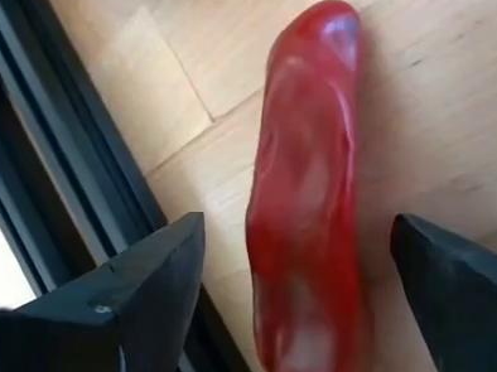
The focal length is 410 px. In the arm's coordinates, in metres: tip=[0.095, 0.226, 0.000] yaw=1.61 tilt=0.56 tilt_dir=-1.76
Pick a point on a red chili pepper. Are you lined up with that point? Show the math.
Red chili pepper: pixel (302, 213)
Spot straight below the gripper: (304, 231)
Offset right in the image ≈ 0.006 m
Offset up in the image ≈ 0.012 m
Image right, in the arm's axes = (cos(yaw), sin(yaw)) = (cos(1.61), sin(1.61)) = (-0.039, 0.999)
Image up, in the arm's axes = (-sin(yaw), cos(yaw)) = (-0.999, -0.039)
Move = offset right × image right + offset up × image up = 0.006 × (-0.039, 0.999) + 0.012 × (-0.999, -0.039) = (-0.012, 0.006) m
New position = tip + move = (0.095, 0.226) + (-0.012, 0.006) = (0.083, 0.232) m
Length of the move = √((-0.012)² + 0.006²) = 0.013 m
Lined up (within 0.02 m)? 0.013 < 0.02, so yes
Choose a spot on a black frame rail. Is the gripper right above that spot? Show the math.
Black frame rail: pixel (82, 227)
Spot straight below the gripper: (304, 231)
Offset right in the image ≈ -0.090 m
Offset up in the image ≈ -0.015 m
Image right, in the arm's axes = (cos(yaw), sin(yaw)) = (cos(1.61), sin(1.61)) = (-0.039, 0.999)
Image up, in the arm's axes = (-sin(yaw), cos(yaw)) = (-0.999, -0.039)
Move = offset right × image right + offset up × image up = -0.090 × (-0.039, 0.999) + (-0.015) × (-0.999, -0.039) = (0.018, -0.089) m
New position = tip + move = (0.095, 0.226) + (0.018, -0.089) = (0.113, 0.137) m
Length of the move = √(0.018² + (-0.089)²) = 0.091 m
Lined up (within 0.02 m)? 0.091 ≥ 0.02, so no
